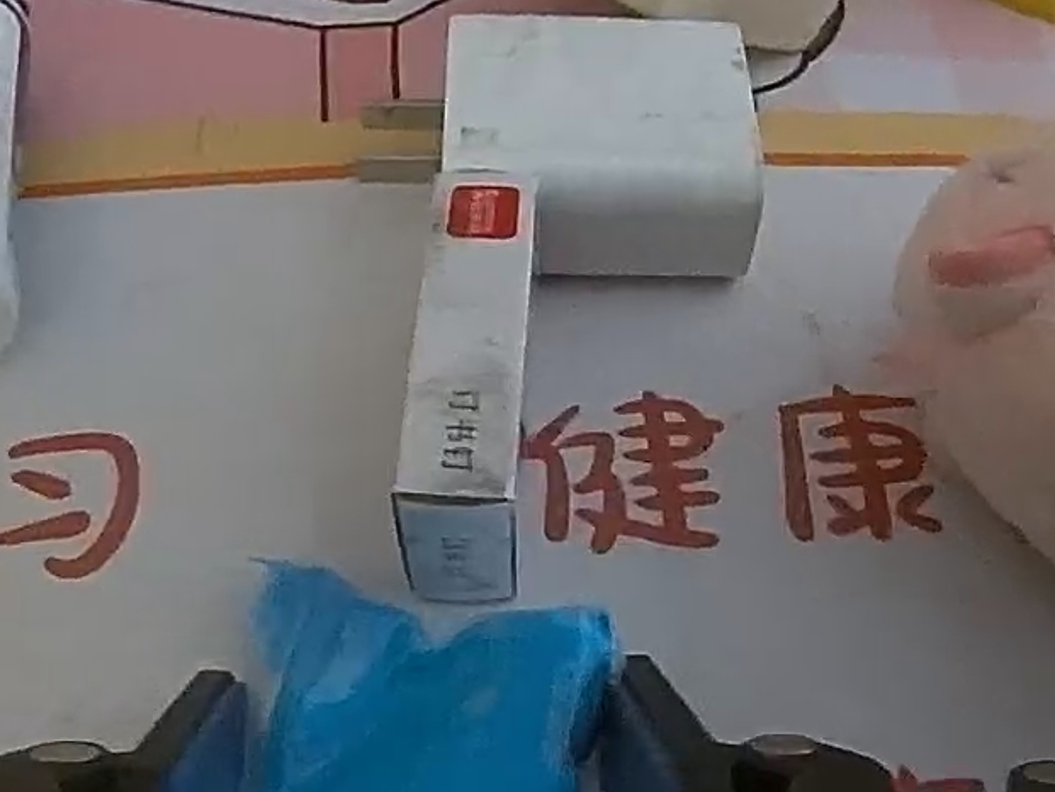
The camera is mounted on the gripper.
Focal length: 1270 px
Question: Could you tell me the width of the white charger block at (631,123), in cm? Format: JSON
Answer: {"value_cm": 4.9}

